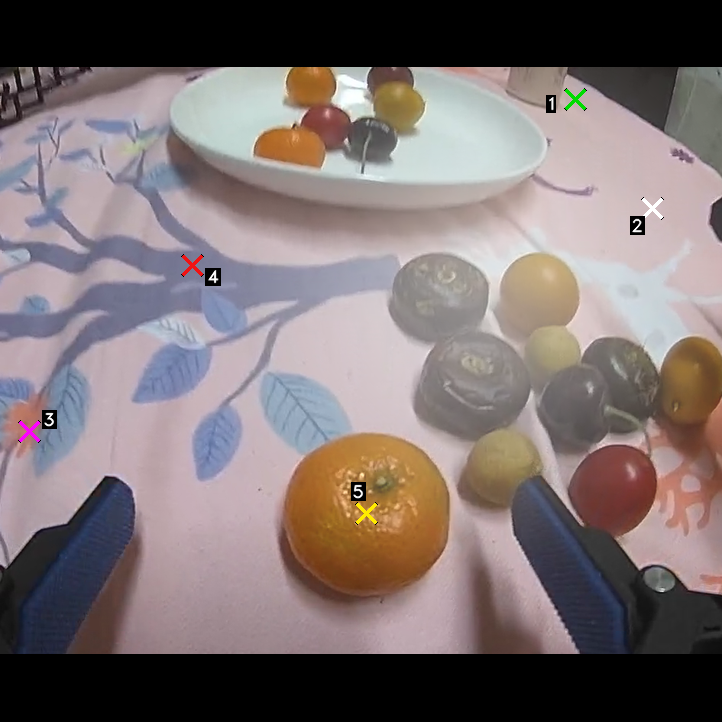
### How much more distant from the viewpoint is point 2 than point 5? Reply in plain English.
It's 0.204 metres deeper.

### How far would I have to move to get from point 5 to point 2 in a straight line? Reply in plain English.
Around 0.350 metres, point to point.

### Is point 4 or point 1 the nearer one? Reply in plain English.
The nearer one is point 4.

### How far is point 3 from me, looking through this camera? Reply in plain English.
It's 0.141 metres away.

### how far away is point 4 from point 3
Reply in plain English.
Estimated: 0.105 metres.

